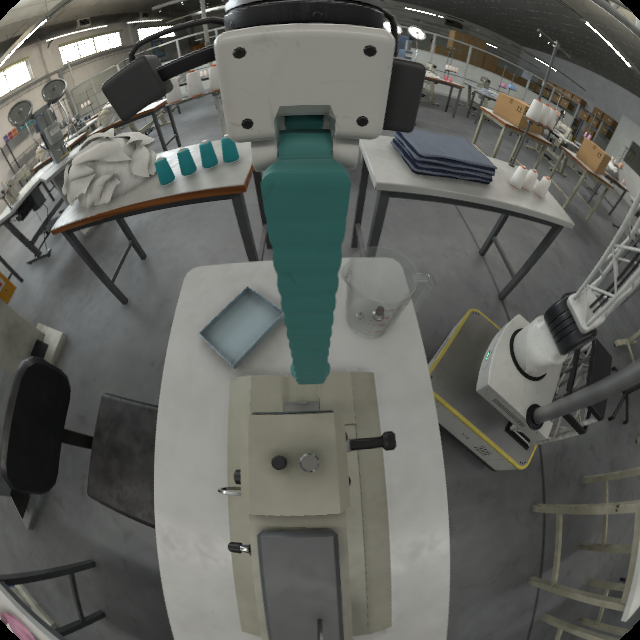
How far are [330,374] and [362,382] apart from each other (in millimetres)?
60

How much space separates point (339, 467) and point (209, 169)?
1084mm

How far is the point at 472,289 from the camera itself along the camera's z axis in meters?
1.54

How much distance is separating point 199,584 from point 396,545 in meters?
0.36

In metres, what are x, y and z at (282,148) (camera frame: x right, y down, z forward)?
(-0.014, -0.066, 0.086)

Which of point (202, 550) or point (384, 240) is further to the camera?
point (384, 240)

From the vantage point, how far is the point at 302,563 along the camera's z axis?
0.14 meters

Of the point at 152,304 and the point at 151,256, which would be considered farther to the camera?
the point at 151,256

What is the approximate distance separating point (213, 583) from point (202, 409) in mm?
343

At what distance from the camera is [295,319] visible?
0.570 feet

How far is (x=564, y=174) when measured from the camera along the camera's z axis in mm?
3013

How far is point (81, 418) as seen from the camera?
3.457 feet

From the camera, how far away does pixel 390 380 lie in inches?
18.65

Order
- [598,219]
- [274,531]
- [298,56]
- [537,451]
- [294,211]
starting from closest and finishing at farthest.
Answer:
1. [298,56]
2. [294,211]
3. [274,531]
4. [537,451]
5. [598,219]

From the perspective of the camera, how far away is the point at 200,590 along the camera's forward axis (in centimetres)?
25.8

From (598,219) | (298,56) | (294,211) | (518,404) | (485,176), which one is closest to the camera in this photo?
(298,56)

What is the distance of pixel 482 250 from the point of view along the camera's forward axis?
1.66 m

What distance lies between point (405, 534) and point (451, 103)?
8.11 meters

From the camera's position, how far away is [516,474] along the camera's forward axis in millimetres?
959

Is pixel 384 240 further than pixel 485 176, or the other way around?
pixel 384 240

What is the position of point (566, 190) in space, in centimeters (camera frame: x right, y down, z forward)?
(423.1, -222.3, 272.2)

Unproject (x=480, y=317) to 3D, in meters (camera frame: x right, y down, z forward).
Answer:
(0.766, -0.012, 1.103)

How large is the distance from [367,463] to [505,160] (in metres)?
4.57
